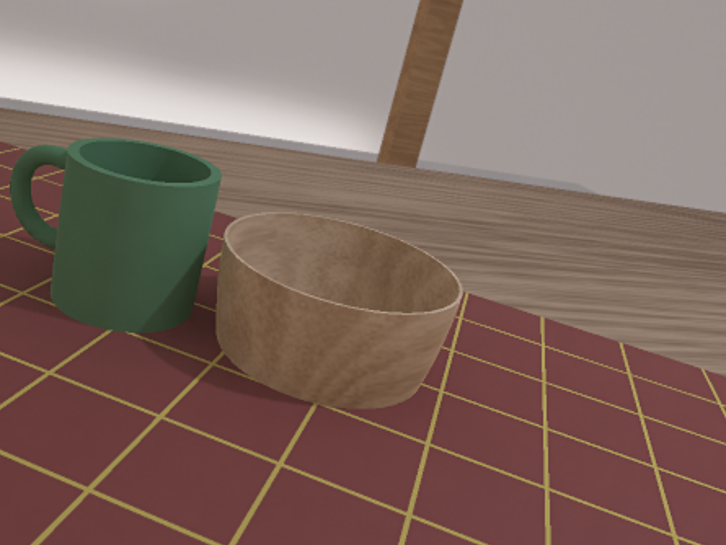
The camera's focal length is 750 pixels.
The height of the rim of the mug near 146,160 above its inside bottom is 2.7 inches.
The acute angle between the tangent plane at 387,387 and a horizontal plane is 80°.
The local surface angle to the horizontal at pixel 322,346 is 84°.
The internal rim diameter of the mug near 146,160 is 2.4 inches.
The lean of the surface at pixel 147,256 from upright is 1°.
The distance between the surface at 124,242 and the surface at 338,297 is 5.4 inches.
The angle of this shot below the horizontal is 20°.
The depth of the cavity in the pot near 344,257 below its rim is 1.8 inches.
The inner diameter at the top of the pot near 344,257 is 4.4 inches.
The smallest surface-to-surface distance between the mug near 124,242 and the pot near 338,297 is 0.3 inches.
